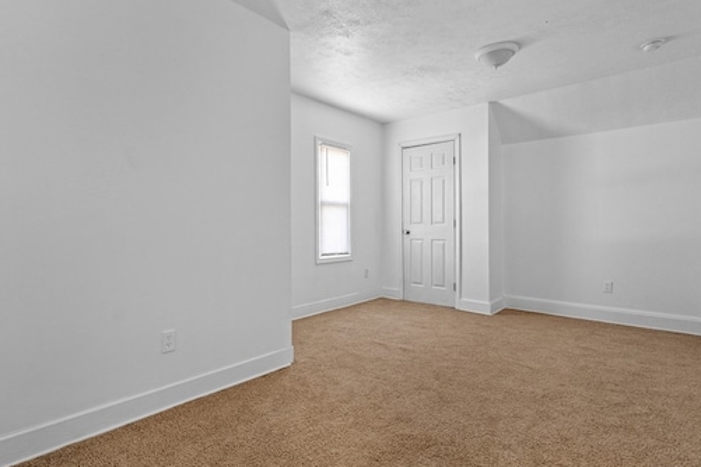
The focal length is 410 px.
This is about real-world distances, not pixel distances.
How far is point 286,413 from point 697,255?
4214 millimetres

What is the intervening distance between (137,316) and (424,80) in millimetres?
3341

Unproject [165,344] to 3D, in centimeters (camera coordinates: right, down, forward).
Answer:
(-104, 62, 223)

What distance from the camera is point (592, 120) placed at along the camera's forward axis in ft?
14.7

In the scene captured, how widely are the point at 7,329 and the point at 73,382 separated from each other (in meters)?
0.39

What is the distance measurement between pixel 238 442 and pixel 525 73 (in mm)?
3875

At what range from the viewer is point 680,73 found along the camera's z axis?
3732mm

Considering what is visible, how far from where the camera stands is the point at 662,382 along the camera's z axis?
2.80 m

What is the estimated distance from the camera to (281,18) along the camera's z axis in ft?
9.19

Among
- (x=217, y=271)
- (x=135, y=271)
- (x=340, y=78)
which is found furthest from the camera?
(x=340, y=78)

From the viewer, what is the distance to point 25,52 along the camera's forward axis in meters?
1.70

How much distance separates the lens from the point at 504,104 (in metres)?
4.74

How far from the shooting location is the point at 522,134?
4997 millimetres

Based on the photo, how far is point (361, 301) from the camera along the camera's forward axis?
5410mm

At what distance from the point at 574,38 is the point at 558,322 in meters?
2.80

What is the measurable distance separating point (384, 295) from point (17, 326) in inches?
179

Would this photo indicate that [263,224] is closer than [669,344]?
Yes

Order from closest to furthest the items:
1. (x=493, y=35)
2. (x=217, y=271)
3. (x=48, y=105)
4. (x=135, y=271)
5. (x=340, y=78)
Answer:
(x=48, y=105)
(x=135, y=271)
(x=217, y=271)
(x=493, y=35)
(x=340, y=78)

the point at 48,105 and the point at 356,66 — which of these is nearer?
the point at 48,105

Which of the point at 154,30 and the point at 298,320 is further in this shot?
the point at 298,320

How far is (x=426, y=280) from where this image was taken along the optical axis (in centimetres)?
541

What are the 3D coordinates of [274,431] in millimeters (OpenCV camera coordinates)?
(-384, 988, 2014)

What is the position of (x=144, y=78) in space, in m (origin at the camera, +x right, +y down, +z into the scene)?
(-1.11, -0.83, 2.11)
